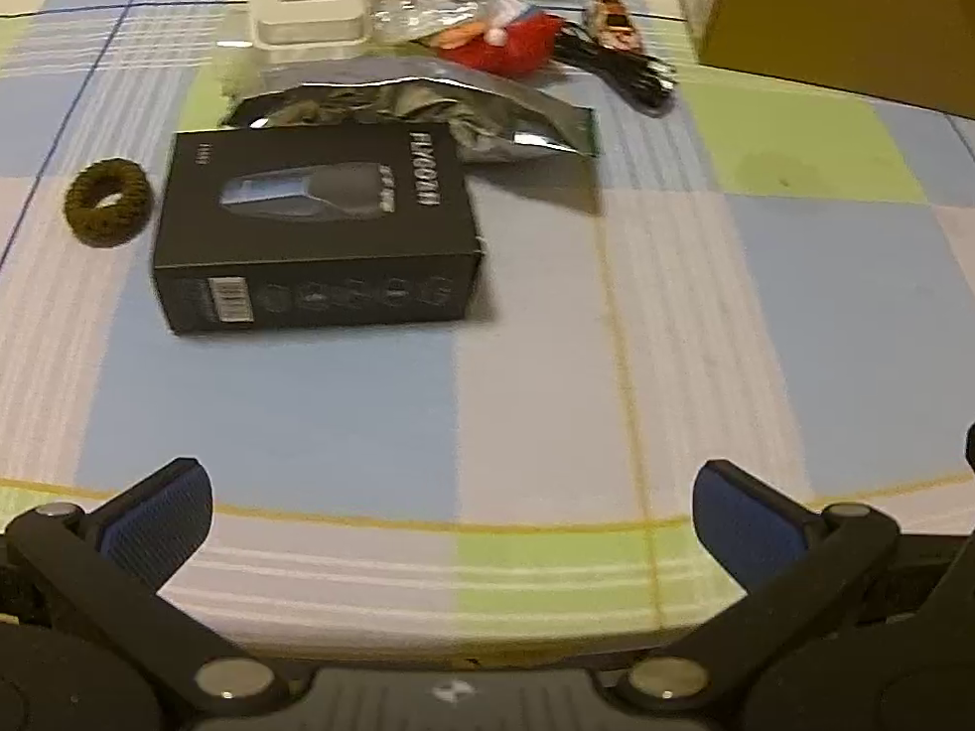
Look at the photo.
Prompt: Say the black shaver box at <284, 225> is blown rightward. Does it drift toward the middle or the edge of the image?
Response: the middle

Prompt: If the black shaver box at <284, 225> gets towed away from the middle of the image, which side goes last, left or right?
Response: right

